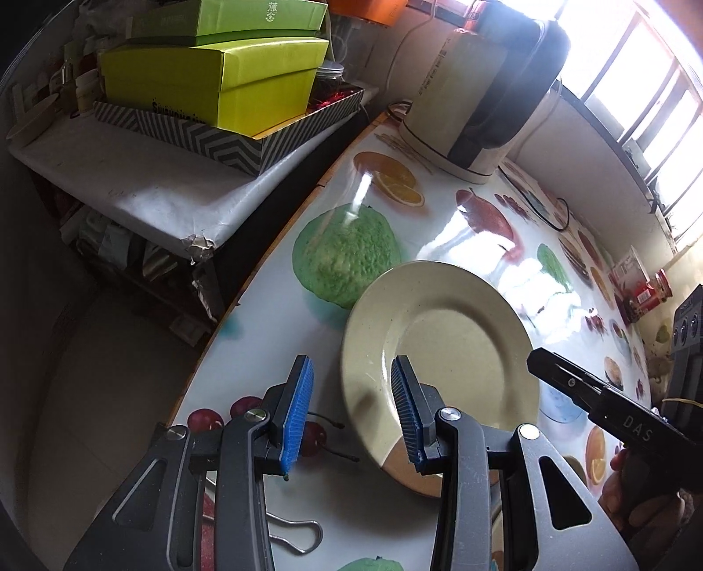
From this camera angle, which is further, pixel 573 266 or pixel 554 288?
pixel 573 266

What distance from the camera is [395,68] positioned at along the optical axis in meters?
0.37

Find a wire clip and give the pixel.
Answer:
(298, 536)

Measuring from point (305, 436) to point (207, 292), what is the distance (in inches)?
13.37

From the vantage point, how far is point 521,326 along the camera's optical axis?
0.16m

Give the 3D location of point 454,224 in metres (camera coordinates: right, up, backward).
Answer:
(0.098, 0.066, -0.234)

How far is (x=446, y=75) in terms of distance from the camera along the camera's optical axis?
210 millimetres

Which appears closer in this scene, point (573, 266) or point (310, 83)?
point (310, 83)

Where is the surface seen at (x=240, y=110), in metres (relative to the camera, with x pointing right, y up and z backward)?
(-0.091, 0.154, -0.173)

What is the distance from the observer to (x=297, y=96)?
0.23 metres

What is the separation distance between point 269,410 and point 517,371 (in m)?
0.16

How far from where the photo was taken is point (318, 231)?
0.591 ft

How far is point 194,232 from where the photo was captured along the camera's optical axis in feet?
0.51

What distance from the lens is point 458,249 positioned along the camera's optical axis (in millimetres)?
217

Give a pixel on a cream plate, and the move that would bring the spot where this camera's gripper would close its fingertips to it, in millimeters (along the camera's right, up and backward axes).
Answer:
(457, 351), offset (67, -1, -27)

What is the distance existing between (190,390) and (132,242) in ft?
1.33

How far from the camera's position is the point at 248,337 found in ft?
0.44

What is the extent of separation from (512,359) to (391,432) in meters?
0.10
